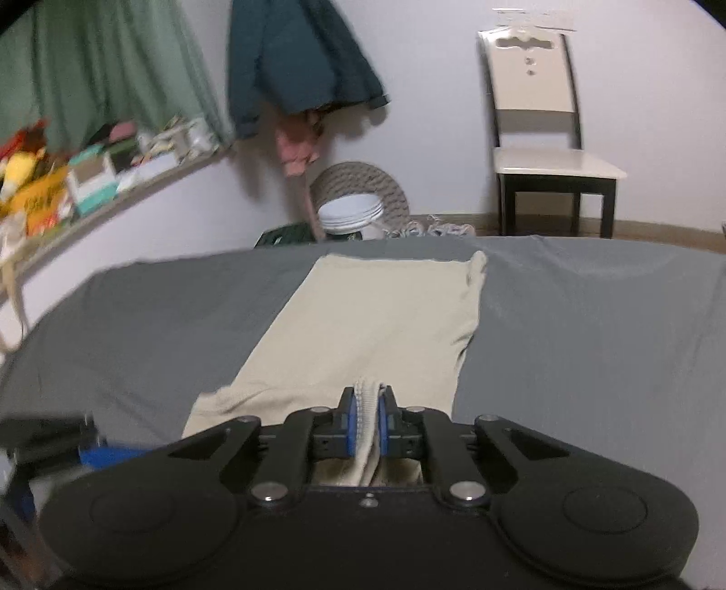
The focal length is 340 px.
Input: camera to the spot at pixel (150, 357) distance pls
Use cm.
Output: 31.3 centimetres
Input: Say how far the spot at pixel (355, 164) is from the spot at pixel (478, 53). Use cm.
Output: 76.7 centimetres
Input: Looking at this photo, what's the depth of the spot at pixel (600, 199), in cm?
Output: 120.4 centimetres
